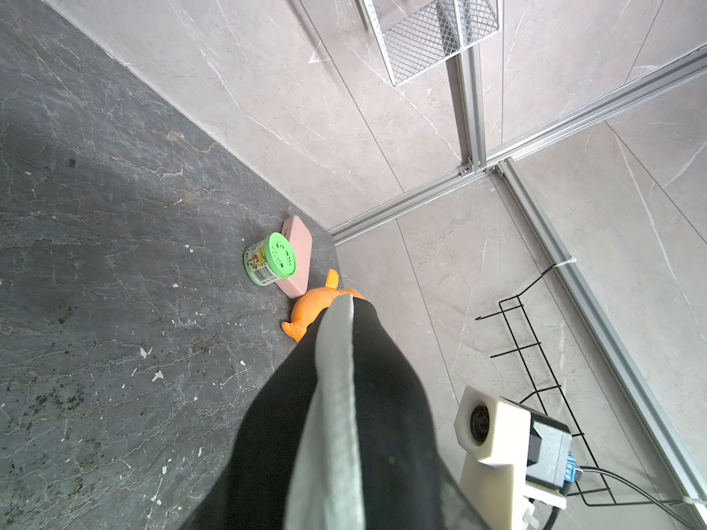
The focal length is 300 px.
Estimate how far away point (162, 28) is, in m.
0.37
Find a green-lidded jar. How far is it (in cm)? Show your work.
Pixel: (270, 256)
Edge pixels: (246, 272), (292, 249)
Apparent size = √((292 - 246)² + (272 - 249)²) = 51 px
Actual size ≈ 8.0 cm
Distance = focal length · actual size / apparent size = 300 · 8.0 / 51 = 47.1 cm
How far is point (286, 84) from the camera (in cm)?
47.2
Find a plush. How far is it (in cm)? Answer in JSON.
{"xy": [317, 299], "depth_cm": 52.2}
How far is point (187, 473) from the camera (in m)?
0.27
